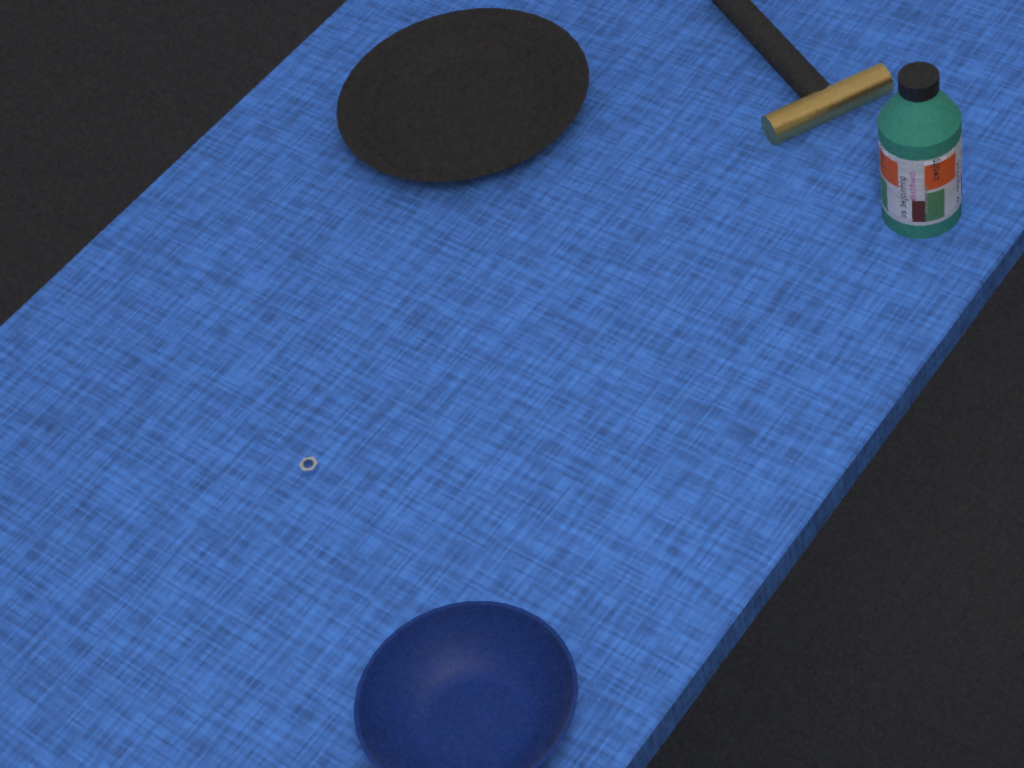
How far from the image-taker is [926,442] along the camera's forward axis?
251.9cm

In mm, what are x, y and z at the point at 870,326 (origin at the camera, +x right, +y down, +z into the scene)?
(269, -43, 1469)

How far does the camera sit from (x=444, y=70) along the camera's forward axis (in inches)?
68.57

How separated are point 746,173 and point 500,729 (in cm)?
54.0

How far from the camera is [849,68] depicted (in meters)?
1.66

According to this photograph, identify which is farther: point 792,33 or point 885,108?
point 792,33

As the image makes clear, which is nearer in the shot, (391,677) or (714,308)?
(391,677)

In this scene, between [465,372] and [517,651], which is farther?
[465,372]

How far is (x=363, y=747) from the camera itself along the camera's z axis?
126.4 centimetres

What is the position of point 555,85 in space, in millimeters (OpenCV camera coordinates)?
(38, -258, 1693)

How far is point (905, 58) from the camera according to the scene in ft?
5.42

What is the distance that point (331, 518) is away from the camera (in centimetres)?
144.1

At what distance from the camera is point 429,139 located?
1686mm

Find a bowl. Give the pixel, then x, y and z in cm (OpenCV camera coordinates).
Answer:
[467,690], at (-3.0, 20.7, 131.9)

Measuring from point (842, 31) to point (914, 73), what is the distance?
26.7cm

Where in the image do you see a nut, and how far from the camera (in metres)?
[309, 462], 1.475 metres

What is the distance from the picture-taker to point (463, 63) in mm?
1743

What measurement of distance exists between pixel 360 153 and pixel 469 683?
532 millimetres
